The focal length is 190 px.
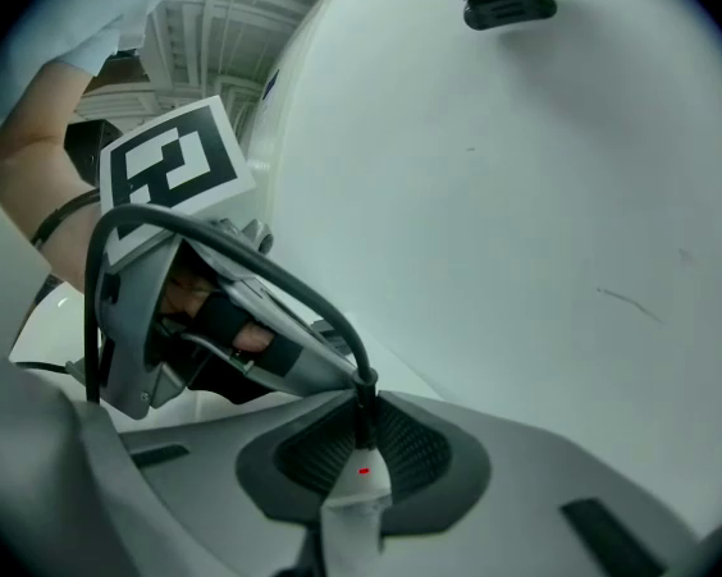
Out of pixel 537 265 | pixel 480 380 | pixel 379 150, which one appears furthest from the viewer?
pixel 379 150

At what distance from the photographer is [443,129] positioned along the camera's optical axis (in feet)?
0.454

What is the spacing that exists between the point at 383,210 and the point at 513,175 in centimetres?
13.5

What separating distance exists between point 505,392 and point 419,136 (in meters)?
0.247

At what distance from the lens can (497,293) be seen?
0.129 metres

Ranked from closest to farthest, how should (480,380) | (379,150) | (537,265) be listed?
(537,265)
(480,380)
(379,150)

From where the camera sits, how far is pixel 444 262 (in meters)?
0.163

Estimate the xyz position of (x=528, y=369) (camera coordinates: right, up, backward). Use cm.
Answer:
(12.5, -6.0, -11.0)

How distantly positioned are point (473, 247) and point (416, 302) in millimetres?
77

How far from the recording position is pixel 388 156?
0.636 ft

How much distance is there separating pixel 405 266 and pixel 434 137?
0.426 feet

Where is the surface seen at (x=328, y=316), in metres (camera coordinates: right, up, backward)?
(-0.014, -0.012, -0.084)

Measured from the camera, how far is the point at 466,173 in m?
0.133

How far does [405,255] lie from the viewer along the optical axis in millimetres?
196

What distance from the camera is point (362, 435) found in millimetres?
98

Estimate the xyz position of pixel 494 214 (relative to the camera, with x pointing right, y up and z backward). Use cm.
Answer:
(9.9, 5.7, -12.3)

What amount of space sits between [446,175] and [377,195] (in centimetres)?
8.9

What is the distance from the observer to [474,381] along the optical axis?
0.147 meters

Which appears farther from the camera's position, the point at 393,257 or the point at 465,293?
the point at 393,257

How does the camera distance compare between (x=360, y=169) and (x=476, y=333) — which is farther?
(x=360, y=169)

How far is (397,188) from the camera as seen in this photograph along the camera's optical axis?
0.192 m

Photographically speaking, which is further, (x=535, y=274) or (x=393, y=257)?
(x=393, y=257)

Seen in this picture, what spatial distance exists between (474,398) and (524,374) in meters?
0.054
